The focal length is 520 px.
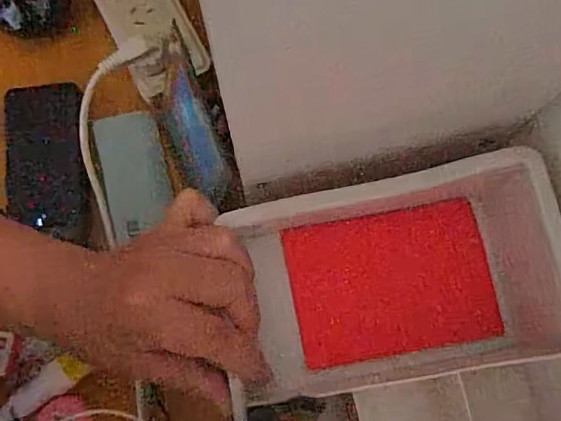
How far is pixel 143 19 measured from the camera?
1.751 ft

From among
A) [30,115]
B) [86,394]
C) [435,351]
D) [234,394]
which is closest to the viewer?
[234,394]

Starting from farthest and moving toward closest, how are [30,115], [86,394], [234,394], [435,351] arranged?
[30,115]
[86,394]
[435,351]
[234,394]

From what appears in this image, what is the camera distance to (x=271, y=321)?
316 mm

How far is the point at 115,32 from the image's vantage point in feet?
1.729

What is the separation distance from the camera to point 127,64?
0.496 metres

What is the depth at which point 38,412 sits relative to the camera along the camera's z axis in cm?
44.8

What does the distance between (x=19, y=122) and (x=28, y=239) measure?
0.879 feet

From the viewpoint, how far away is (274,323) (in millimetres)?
316

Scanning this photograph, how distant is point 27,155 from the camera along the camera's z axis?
0.531m

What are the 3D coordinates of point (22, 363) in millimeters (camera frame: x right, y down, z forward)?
(-227, 135, 457)

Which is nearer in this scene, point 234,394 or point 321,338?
point 234,394

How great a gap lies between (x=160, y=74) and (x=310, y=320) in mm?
318

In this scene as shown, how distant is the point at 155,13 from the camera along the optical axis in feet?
1.753

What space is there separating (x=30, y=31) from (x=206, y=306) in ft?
1.491

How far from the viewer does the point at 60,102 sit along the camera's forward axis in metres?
0.530

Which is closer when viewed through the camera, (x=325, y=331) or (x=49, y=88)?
(x=325, y=331)

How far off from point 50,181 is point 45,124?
5.8 centimetres

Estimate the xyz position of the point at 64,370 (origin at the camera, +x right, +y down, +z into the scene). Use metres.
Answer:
(-0.192, 0.143, 0.461)

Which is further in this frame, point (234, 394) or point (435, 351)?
point (435, 351)

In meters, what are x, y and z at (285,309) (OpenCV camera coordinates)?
(0.003, 0.061, 0.319)

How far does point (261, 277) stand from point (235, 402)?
82mm

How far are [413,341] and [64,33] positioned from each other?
0.502 meters
